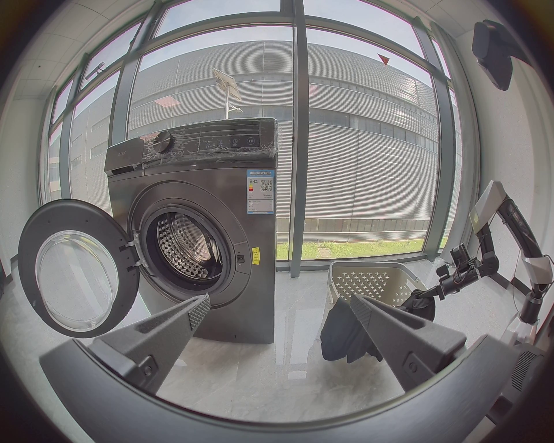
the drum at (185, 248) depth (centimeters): 48.2
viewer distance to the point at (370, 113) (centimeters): 85.2
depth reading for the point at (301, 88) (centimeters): 70.2
